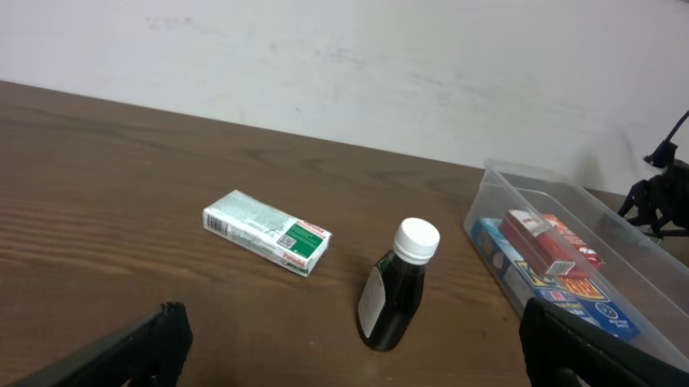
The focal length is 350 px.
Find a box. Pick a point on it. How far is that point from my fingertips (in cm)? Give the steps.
Where the fingertips would meet: at (343, 317), depth ≈ 9.5 cm
Box: at (281, 237), depth ≈ 33.4 cm
Ahead = object depth - fingertip depth = 33.4 - 9.5 = 23.9 cm
Right of the fingertips ≈ -6.1 cm
Down from the fingertips ≈ 0.7 cm
Total distance = √(ahead² + right² + down²) = √(23.9² + (-6.1)² + 0.7²) = 24.7 cm
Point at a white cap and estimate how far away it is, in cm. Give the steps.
Pixel: (417, 238)
Opposite edges: (408, 261), (424, 220)
Size in pixels = √((424 - 408)² + (261 - 220)²) = 44 px
True size ≈ 3.3 cm
Depth = focal length · true size / size in pixels = 350 · 3.3 / 44 = 26.2 cm
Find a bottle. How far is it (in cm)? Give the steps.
Pixel: (393, 290)
Opposite edges: (370, 273), (421, 294)
Size in pixels = √((421 - 370)² + (294 - 273)²) = 55 px
True size ≈ 4.2 cm
Depth = focal length · true size / size in pixels = 350 · 4.2 / 55 = 26.7 cm
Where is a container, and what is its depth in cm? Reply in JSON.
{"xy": [642, 275], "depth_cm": 35.4}
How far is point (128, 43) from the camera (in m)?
0.505
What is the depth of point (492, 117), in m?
0.627
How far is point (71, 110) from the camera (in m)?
0.500
